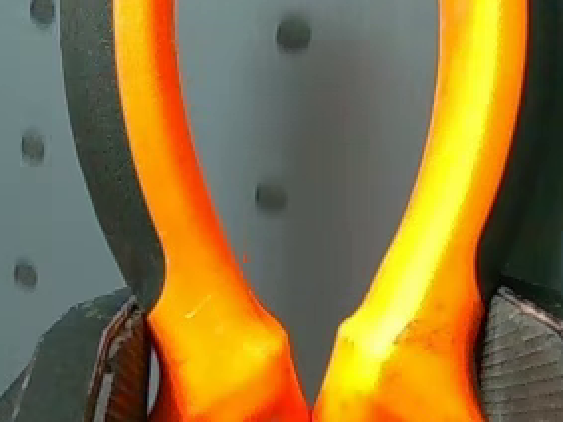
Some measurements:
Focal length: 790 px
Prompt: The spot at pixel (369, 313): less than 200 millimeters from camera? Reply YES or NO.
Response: YES.

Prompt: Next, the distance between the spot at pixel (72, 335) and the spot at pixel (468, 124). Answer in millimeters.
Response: Approx. 46 millimeters.

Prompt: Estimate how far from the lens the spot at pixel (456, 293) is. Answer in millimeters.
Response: Approx. 84 millimeters.

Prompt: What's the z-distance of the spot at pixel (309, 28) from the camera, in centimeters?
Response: Approx. 12.6 centimeters.

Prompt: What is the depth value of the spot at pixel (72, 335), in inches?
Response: Approx. 3.1 inches.

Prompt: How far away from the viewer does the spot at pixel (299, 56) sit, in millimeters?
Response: Approx. 127 millimeters.

